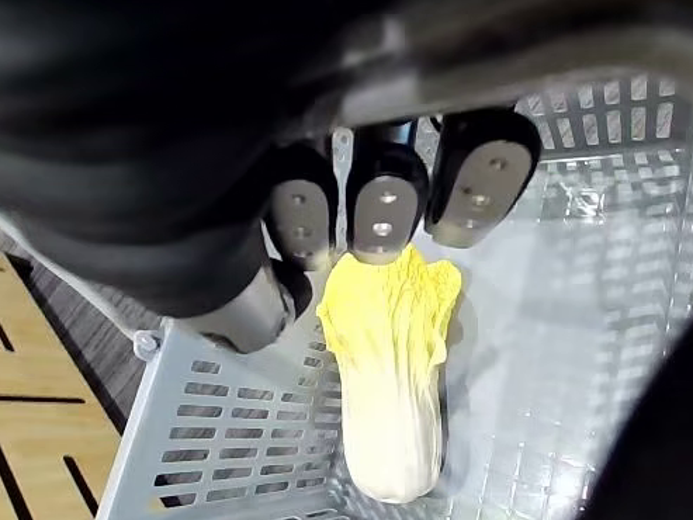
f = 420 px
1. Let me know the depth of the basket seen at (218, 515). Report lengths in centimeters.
27.7 centimeters.
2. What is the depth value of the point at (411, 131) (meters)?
0.092 meters.
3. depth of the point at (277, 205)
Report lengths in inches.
3.5 inches.
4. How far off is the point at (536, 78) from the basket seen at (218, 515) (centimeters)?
31.5 centimeters.
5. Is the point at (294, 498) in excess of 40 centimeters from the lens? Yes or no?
No.
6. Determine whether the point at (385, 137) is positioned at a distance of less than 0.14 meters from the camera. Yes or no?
Yes.
